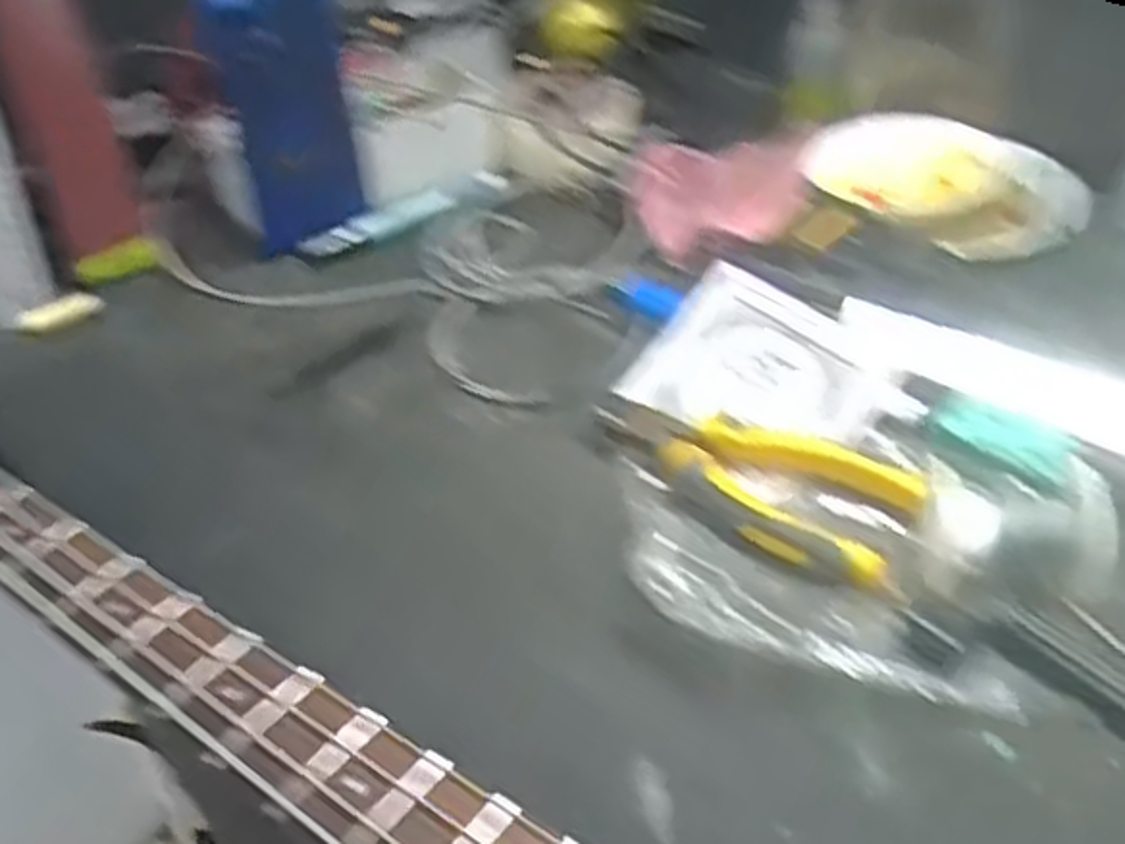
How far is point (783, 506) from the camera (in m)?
0.53
